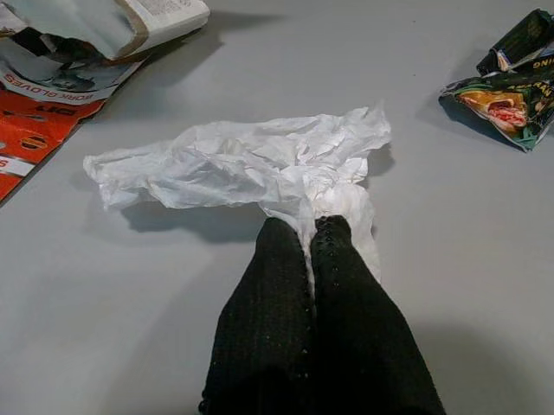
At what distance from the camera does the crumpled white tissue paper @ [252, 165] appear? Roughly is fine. 11 centimeters
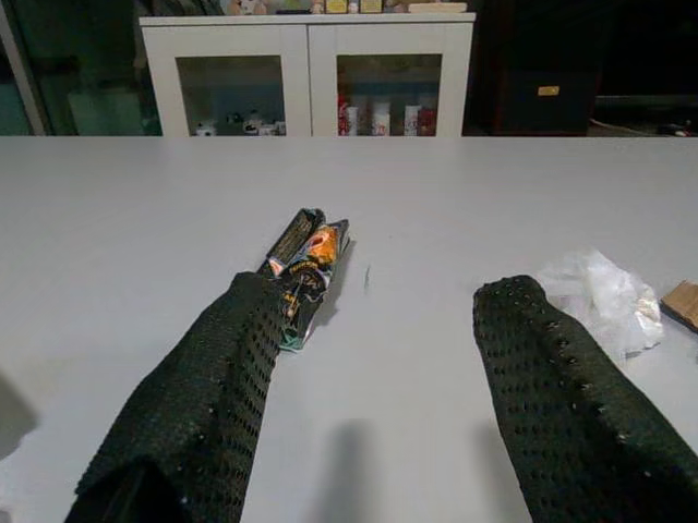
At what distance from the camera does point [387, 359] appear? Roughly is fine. 21 centimeters
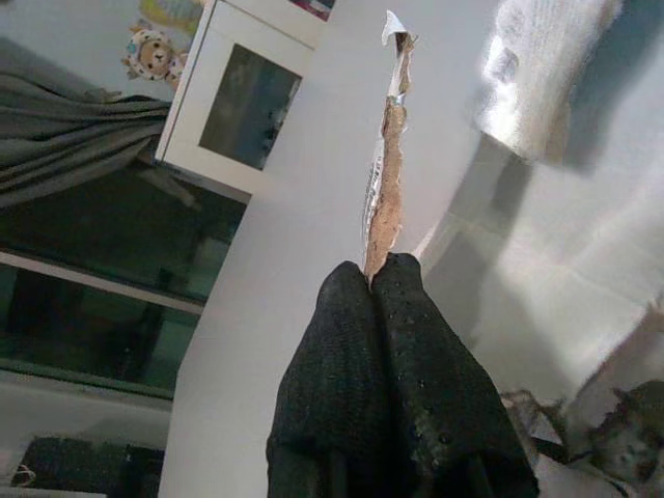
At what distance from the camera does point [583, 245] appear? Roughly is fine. 10 centimeters
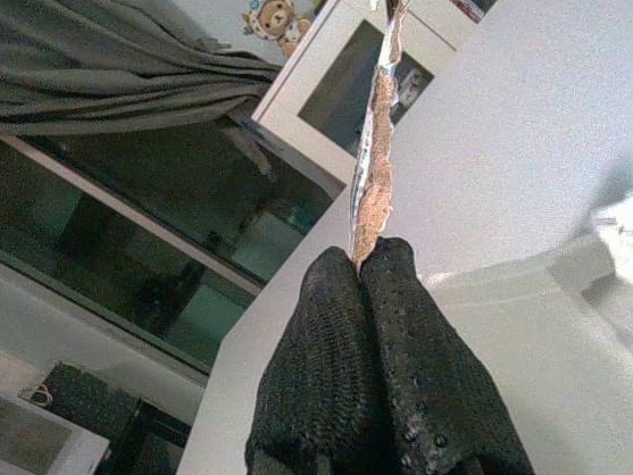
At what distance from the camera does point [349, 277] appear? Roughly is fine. 8 centimeters
